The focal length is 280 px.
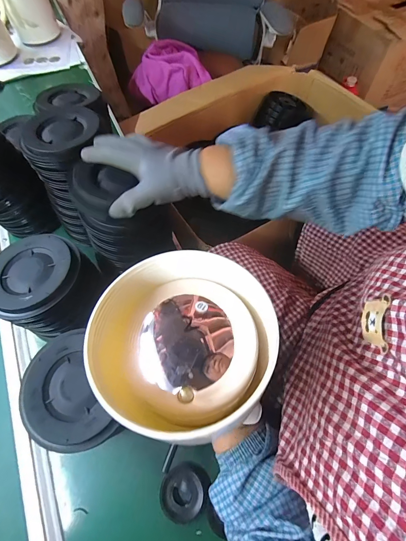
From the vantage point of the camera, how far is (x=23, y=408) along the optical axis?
32.0cm

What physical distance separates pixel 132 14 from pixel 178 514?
1341 millimetres

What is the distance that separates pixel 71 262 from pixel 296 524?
15.28 inches

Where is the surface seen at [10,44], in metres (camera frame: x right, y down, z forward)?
(-0.579, -0.680, 0.764)

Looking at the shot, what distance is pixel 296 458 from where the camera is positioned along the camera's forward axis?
262 mm

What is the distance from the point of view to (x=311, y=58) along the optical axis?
1.285 metres

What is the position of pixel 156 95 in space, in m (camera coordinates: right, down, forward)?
(-0.171, -0.640, 0.970)

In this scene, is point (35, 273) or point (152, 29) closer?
point (35, 273)

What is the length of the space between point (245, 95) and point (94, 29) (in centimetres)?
80.5

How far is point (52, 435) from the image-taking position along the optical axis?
31.7 cm

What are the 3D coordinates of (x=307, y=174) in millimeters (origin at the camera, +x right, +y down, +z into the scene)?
(110, -104, 298)

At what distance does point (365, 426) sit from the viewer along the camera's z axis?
0.677ft

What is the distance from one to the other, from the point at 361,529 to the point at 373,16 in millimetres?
1778

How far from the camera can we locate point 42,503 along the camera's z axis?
1.266 ft

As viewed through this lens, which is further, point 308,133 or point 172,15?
point 172,15

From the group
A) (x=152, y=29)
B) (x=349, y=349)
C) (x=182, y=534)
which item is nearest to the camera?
(x=349, y=349)

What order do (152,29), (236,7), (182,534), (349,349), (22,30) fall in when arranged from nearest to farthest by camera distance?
(349,349)
(182,534)
(22,30)
(236,7)
(152,29)

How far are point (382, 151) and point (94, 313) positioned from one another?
29.9cm

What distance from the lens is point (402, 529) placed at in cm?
16.8

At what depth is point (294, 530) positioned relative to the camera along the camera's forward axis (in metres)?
0.278

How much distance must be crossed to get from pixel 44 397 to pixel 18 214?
0.358 metres

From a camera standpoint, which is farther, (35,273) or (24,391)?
(35,273)

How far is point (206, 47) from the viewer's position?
3.790 ft
